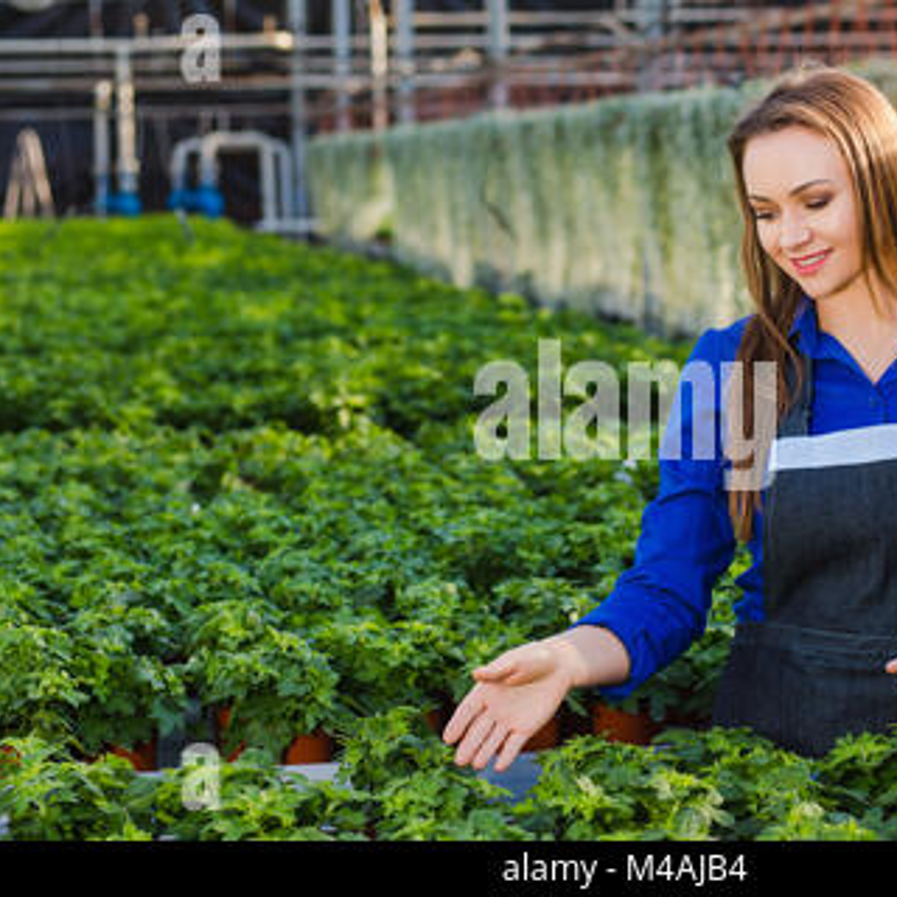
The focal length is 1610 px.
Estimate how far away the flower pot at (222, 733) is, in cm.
270.5
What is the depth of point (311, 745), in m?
2.646
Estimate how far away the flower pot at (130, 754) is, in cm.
270.5
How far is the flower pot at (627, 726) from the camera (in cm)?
282.0
